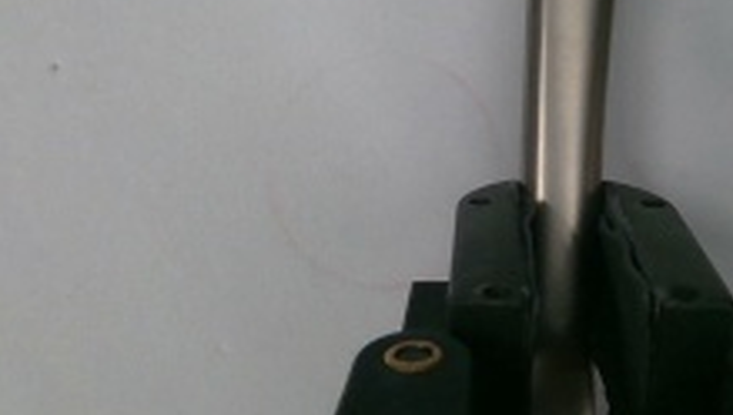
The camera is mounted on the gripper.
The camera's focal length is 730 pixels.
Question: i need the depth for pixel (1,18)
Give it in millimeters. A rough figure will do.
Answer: Around 133 millimeters

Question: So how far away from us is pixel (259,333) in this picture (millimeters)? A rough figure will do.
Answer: Around 125 millimeters

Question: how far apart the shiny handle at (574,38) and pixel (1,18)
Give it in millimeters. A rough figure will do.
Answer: Around 99 millimeters

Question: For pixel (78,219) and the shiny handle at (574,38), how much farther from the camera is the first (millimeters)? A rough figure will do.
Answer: Around 45 millimeters

